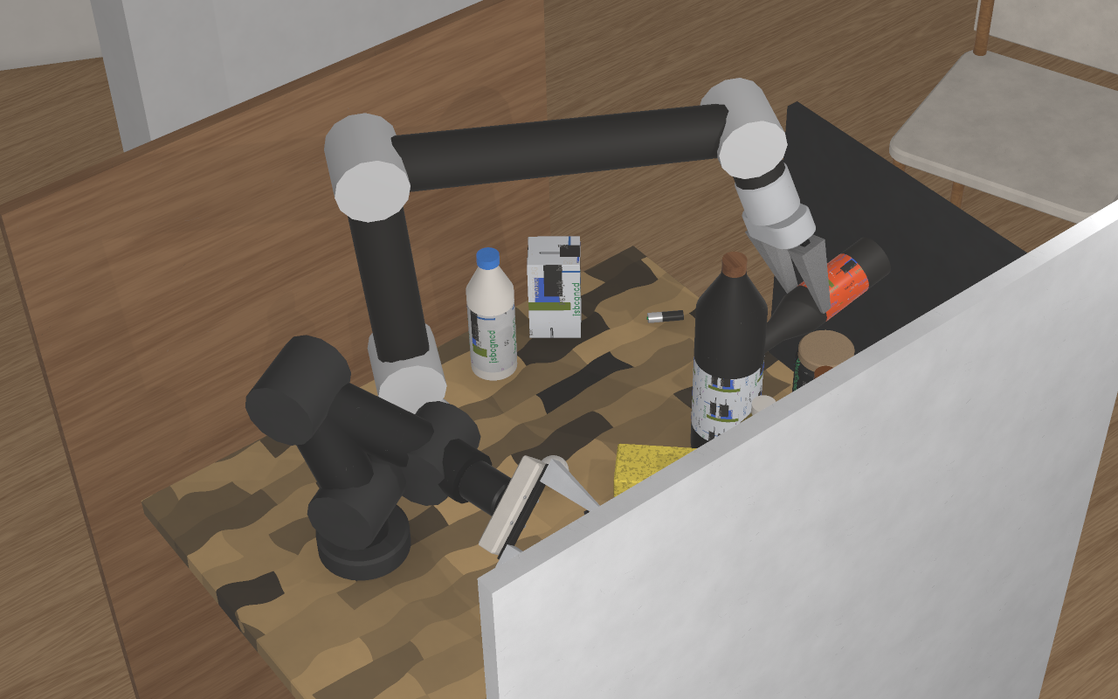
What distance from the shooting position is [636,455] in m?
2.357

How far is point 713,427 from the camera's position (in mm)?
2353

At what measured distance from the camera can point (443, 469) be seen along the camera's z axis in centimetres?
222.7

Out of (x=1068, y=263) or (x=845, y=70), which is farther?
(x=845, y=70)

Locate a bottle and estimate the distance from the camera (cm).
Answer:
[842, 289], 242.4 cm

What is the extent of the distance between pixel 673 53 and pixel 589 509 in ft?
8.941

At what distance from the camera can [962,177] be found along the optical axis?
3565 millimetres

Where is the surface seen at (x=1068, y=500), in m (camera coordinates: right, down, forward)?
(0.580, 0.171, 2.111)

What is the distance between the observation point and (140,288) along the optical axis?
247.2 cm

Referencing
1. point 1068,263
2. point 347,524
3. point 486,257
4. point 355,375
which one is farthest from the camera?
point 355,375

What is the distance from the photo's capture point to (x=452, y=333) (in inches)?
115.13

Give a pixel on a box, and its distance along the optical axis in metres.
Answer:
(554, 287), 2.516 metres

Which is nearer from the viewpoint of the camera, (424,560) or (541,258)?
(424,560)

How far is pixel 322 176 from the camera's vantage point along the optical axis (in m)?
2.568

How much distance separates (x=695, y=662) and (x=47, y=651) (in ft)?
6.266

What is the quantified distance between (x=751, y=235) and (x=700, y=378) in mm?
211

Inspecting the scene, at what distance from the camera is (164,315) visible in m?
2.525

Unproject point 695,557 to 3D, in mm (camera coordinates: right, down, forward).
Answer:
(122, 185, 1650)

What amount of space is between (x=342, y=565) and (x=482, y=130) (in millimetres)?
552
